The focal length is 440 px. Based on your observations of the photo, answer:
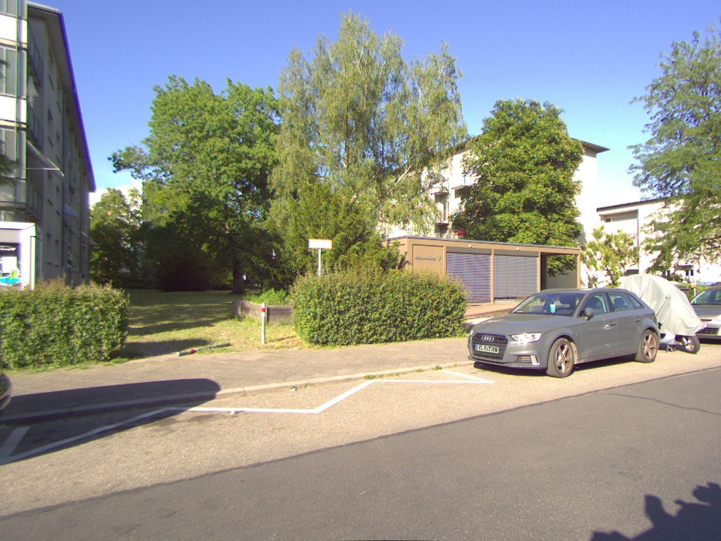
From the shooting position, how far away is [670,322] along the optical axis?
9.46 meters

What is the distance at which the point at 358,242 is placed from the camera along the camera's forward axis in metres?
17.7

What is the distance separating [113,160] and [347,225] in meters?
28.4

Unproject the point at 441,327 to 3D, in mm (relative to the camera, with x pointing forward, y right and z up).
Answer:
(11790, 2184, -1462)

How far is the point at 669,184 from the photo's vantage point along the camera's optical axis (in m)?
31.1

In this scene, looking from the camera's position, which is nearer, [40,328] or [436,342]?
[40,328]

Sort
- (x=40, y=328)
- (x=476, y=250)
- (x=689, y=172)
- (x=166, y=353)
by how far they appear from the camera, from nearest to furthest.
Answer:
(x=40, y=328) < (x=166, y=353) < (x=476, y=250) < (x=689, y=172)

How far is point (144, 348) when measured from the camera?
30.2ft

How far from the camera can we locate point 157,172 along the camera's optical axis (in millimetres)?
40257

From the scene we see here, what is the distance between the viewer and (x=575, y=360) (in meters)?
8.09

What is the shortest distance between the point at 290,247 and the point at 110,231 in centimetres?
7420

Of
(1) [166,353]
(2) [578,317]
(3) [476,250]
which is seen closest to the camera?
(2) [578,317]

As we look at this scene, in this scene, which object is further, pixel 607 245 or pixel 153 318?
pixel 607 245

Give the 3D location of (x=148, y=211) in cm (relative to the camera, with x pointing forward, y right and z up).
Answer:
(5631, -2581, 689)

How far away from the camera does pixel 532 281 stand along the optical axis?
21.1 m

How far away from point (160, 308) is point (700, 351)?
53.7ft

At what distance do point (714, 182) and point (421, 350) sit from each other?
24774 millimetres

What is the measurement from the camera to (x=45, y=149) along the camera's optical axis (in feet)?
66.7

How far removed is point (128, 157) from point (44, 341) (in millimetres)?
33154

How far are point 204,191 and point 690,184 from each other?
31646mm

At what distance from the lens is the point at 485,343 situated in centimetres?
725

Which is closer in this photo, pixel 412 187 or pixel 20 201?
pixel 20 201

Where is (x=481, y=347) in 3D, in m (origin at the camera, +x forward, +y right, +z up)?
(7.43, 2.07, -1.27)
